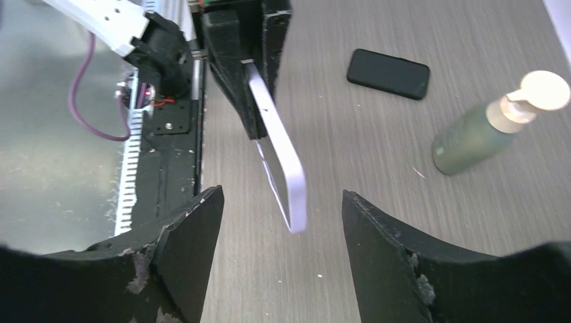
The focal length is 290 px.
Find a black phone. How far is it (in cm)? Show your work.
Pixel: (395, 75)
Edges: (350, 63), (427, 84)
Apparent size = √((427 - 350)² + (84 - 63)²) = 80 px
Real size ≈ 14.8 cm
Depth = focal length · real size / apparent size = 290 · 14.8 / 80 = 53.6 cm
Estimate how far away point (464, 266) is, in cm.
4.8
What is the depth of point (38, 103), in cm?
54.9
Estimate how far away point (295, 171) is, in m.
0.177
